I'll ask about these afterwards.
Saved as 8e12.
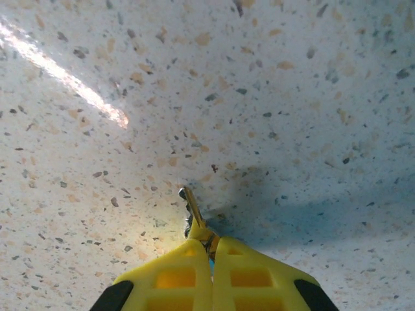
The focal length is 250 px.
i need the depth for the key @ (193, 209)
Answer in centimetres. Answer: Approx. 8.5 centimeters.
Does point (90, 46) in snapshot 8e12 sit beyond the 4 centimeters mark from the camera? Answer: Yep.
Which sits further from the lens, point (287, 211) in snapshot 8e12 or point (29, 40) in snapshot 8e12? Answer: Point (287, 211) in snapshot 8e12.
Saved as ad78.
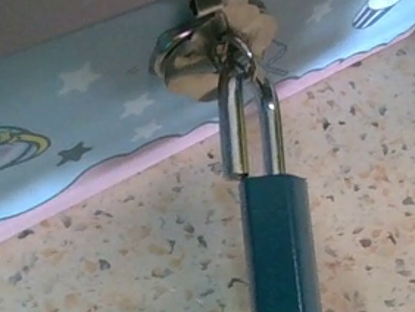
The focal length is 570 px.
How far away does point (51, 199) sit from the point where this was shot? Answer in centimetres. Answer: Approx. 11.8 centimeters.
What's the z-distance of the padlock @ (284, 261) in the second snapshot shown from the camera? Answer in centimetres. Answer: Approx. 8.6 centimeters.
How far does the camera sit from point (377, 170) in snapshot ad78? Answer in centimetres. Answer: Approx. 13.9 centimeters.
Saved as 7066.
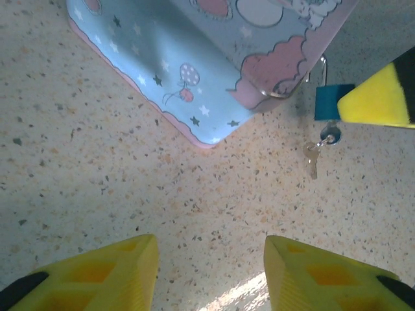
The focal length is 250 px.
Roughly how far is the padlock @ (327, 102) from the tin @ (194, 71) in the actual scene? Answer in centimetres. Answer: Approx. 10.5 centimeters.
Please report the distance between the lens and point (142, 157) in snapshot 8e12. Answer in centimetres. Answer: Approx. 7.7 centimeters.
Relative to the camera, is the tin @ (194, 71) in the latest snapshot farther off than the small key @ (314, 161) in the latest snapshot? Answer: Nope.
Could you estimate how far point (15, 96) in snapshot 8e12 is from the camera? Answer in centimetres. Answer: Approx. 6.7 centimeters.
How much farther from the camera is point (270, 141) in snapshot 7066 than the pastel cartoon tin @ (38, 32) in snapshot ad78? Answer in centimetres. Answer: 12.4 centimeters.
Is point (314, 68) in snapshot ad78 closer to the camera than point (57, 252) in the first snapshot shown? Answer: Nope.
